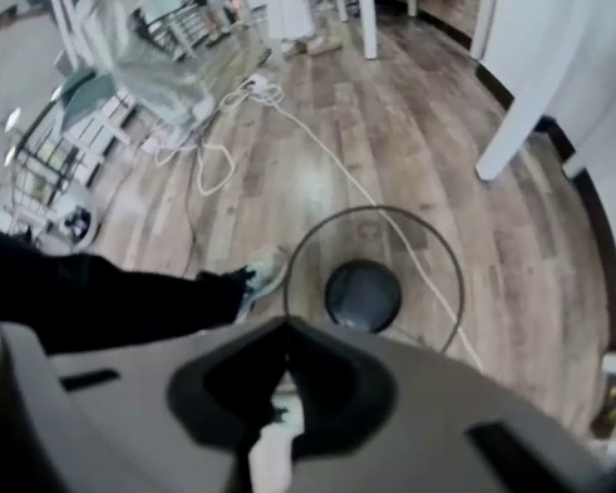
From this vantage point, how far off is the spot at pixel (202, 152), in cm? 82 cm
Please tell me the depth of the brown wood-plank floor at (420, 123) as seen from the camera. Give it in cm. 59 cm
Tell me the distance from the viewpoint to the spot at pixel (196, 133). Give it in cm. 91 cm
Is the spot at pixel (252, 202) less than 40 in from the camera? yes
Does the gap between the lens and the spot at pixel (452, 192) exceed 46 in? no
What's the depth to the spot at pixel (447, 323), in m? 0.42 m
